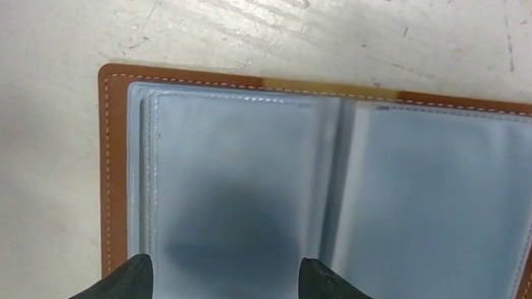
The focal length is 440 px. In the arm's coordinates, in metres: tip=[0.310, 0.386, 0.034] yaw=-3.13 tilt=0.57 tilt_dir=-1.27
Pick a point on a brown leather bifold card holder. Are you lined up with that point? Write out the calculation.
Brown leather bifold card holder: at (407, 185)
Where the gripper would land: (229, 252)
Error right in the image ≈ 0.059 m
Error up in the image ≈ 0.027 m
Image right, in the arm's axes = (cos(yaw), sin(yaw)) = (cos(-3.13), sin(-3.13)) = (-1.000, -0.012)
Image up, in the arm's axes = (-sin(yaw), cos(yaw)) = (0.012, -1.000)
Move = error right × image right + error up × image up = 0.059 × (-1.000, -0.012) + 0.027 × (0.012, -1.000) = (-0.059, -0.028) m
Goal = tip + move = (0.310, 0.386) + (-0.059, -0.028) = (0.251, 0.358) m
Distance to move = √((-0.059)² + (-0.028)²) = 0.065 m
Lined up (within 0.02 m)? 0.065 ≥ 0.02, so no
